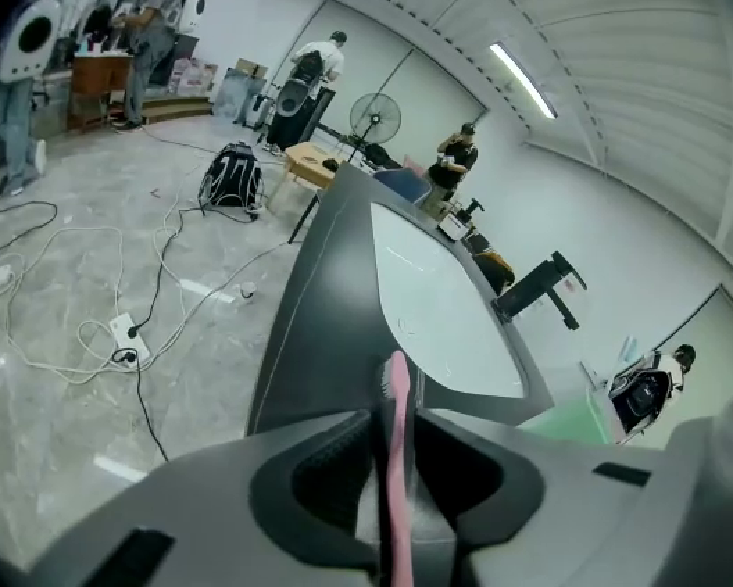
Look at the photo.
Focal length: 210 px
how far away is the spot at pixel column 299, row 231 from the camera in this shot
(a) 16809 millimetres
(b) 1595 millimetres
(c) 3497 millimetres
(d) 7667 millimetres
b
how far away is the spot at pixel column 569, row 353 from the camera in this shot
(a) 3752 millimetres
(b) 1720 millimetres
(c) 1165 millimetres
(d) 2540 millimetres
b
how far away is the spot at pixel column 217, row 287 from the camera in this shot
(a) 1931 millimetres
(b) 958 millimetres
b
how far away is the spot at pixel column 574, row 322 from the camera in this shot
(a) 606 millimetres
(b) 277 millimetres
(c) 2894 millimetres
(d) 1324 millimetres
b
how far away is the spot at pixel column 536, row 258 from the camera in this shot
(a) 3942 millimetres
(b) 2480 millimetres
b
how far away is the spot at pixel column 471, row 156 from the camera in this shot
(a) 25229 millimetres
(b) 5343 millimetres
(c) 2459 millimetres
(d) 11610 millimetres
c
